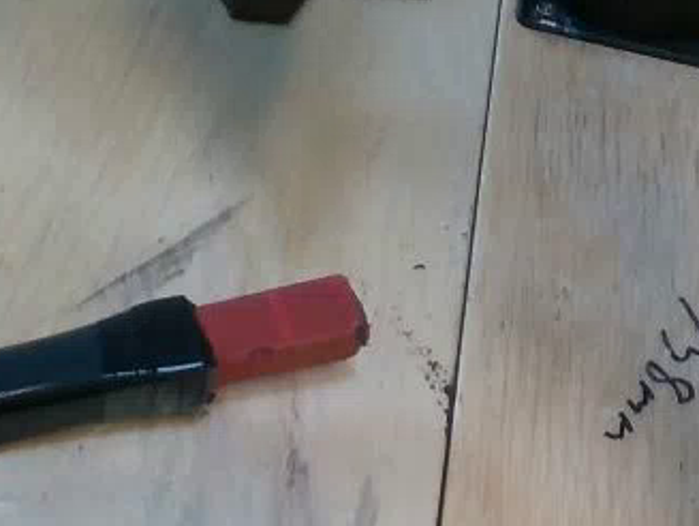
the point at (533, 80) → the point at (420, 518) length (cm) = 19
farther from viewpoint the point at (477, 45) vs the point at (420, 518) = point at (477, 45)
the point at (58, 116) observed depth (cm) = 43
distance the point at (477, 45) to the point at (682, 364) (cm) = 15
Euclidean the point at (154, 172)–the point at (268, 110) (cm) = 5
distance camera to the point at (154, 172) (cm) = 42
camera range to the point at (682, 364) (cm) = 41
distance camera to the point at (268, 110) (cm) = 45
